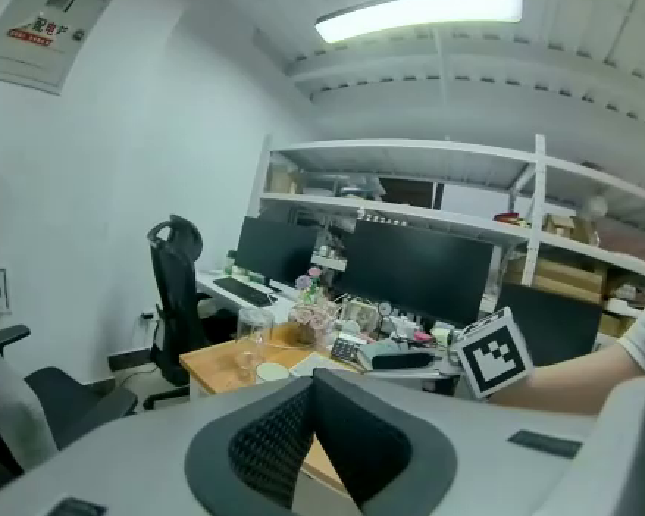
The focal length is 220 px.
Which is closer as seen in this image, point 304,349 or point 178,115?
point 304,349

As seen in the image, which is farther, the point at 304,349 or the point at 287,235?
the point at 287,235

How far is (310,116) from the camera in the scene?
2297mm

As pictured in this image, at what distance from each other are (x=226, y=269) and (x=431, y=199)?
3595mm

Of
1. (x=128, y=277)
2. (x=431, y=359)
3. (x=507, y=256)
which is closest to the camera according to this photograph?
(x=431, y=359)

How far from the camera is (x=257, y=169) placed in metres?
1.84

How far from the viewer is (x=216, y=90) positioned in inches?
50.62

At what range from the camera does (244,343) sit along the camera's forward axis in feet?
1.87

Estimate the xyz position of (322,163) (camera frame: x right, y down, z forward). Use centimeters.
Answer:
(0.5, -88.1, 198.5)

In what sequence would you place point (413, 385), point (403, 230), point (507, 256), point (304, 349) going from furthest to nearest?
point (507, 256)
point (403, 230)
point (304, 349)
point (413, 385)

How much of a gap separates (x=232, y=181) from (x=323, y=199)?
30.09 inches

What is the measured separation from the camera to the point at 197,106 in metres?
1.20

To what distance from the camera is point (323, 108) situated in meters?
2.25

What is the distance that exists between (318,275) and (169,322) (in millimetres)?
723

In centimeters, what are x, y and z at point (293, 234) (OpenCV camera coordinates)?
(-17.6, -14.2, 131.4)

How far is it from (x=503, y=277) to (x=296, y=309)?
1.51 metres

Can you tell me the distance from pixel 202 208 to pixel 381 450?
1.71 metres

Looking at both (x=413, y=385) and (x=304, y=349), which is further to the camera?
(x=304, y=349)

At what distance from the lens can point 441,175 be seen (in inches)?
63.61

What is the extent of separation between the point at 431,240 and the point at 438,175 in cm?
106.5

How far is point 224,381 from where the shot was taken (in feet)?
1.59

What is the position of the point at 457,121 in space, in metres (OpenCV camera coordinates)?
(1.255, -1.263, 1.703)

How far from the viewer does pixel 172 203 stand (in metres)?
1.25
